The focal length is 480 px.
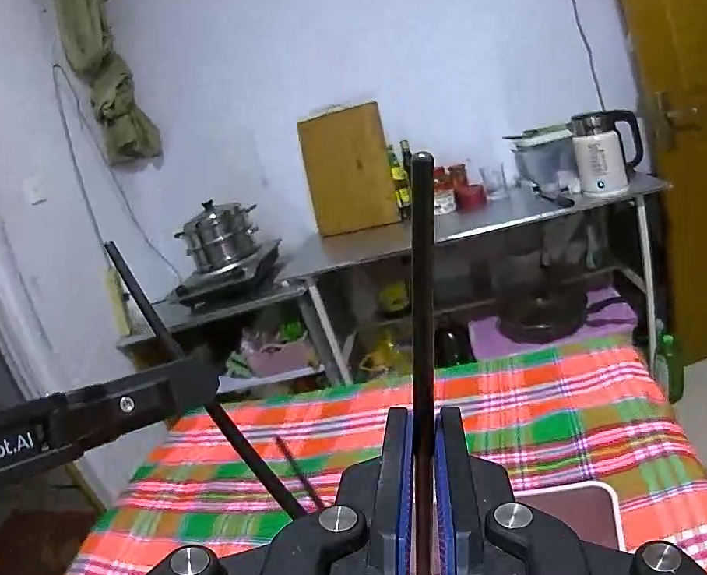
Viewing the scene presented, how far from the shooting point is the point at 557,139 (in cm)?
133.0

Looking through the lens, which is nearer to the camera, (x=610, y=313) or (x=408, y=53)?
(x=610, y=313)

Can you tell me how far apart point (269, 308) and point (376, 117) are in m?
0.729

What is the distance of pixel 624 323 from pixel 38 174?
6.222 feet

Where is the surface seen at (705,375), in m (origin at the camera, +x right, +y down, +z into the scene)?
(1.208, 0.304, 1.319)

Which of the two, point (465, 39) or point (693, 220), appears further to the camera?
point (465, 39)

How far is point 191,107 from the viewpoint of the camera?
5.559 ft

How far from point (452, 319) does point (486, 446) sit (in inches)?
48.03

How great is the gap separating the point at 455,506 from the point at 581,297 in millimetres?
1466

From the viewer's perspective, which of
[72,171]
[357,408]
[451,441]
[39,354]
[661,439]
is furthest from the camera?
[72,171]

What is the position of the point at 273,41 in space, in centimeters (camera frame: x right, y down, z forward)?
(-31.4, -89.3, 158.0)

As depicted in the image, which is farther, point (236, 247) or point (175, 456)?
point (236, 247)

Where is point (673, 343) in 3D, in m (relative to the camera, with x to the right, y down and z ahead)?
(1.004, 0.172, 1.265)

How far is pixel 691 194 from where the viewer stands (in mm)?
1195

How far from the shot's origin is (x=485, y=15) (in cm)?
144.3

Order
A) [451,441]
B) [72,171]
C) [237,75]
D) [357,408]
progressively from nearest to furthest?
[451,441]
[357,408]
[72,171]
[237,75]

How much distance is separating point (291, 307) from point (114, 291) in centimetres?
63.1

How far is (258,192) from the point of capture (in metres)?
1.778

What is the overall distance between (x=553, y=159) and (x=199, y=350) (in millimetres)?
1352

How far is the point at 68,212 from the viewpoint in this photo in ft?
4.528

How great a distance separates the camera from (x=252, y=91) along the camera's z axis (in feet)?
5.421

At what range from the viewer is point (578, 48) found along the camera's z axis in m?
1.422

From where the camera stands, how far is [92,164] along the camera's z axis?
1.515 metres
